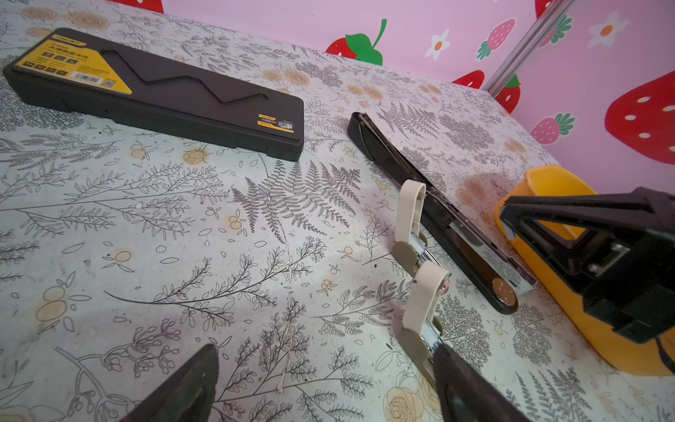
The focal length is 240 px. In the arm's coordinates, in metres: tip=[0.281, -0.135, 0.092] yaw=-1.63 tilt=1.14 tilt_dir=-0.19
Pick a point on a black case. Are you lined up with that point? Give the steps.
Black case: at (184, 100)
Where the gripper would land if it went straight down: (289, 382)
Offset right in the image ≈ -0.131 m
Offset up in the image ≈ 0.216 m
Image right, in the arm's axes = (cos(yaw), sin(yaw)) = (cos(-1.63), sin(-1.63)) = (-0.059, -0.998)
Image up, in the arm's axes = (-sin(yaw), cos(yaw)) = (0.998, -0.059)
Move = offset right · image right + offset up · image up = -0.131 · (-0.059, -0.998) + 0.216 · (0.998, -0.059) = (0.223, 0.118) m
Target = tip + move = (0.281, -0.135) + (0.223, 0.118) = (0.504, -0.017) m
Distance to move = √(0.223² + 0.118²) = 0.252 m
Lined up (within 0.02 m)? 0.252 ≥ 0.02, so no
